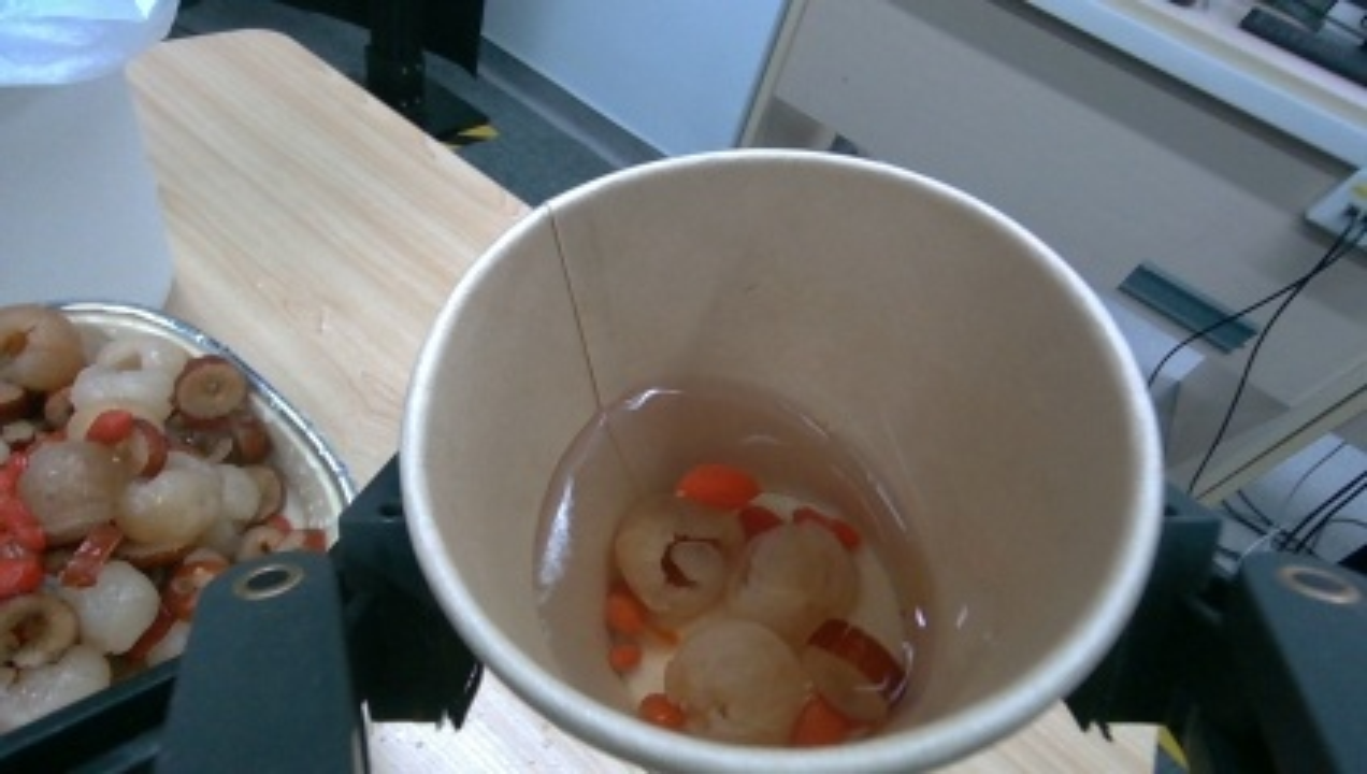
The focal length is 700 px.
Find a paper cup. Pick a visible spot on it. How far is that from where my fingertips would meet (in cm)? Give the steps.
Where the fingertips would meet: pixel (737, 427), depth: about 11.2 cm
Paper cup: pixel (801, 275), depth: about 10.8 cm
Forward = object depth - fingertip depth = 10.8 - 11.2 = -0.4 cm
Right of the fingertips: about 1.0 cm
Down from the fingertips: about -2.4 cm
Total distance = sqrt(forward^2 + right^2 + down^2) = sqrt((-0.4)^2 + 1.0^2 + (-2.4)^2) = 2.6 cm
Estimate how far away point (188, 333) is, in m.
0.210
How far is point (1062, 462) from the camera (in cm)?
8.0
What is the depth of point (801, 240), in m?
0.103
